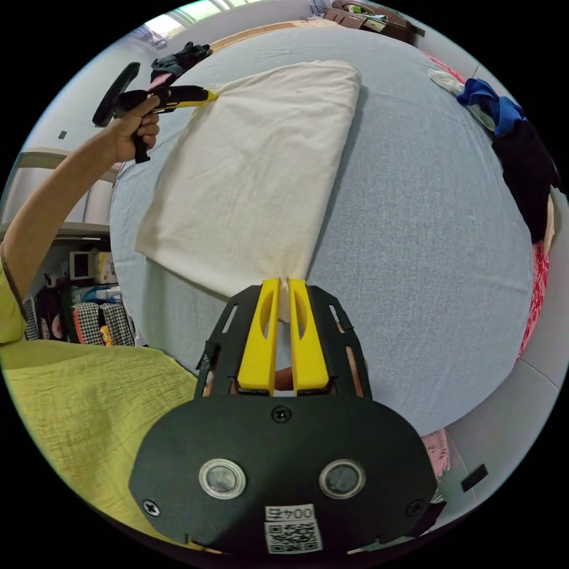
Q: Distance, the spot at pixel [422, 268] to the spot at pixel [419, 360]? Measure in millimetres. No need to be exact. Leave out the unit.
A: 142
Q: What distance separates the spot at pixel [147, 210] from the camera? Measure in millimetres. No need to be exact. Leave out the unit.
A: 285
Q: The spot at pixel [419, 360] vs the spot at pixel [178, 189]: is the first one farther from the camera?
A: no
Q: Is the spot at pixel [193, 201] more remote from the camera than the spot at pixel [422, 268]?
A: yes
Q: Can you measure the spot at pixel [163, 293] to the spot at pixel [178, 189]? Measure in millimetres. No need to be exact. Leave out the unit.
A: 219
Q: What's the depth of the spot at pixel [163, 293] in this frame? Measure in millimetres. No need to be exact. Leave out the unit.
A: 307
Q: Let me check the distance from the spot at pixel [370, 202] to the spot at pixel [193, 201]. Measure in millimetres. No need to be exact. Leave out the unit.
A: 285
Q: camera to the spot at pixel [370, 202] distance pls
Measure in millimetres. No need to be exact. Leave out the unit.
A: 182
